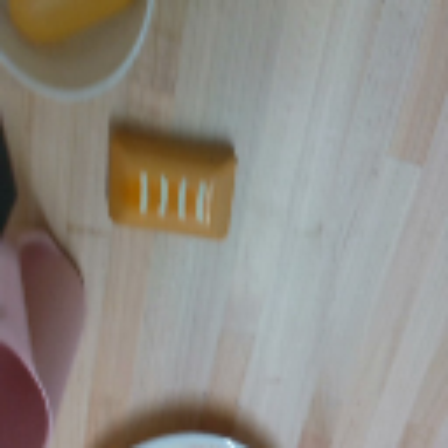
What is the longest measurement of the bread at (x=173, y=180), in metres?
0.089 m
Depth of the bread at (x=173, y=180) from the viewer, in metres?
0.312 m
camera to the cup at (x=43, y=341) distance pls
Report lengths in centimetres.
27.8 cm
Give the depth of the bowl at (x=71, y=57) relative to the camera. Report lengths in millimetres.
294 mm
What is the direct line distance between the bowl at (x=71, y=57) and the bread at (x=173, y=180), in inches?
3.6 in
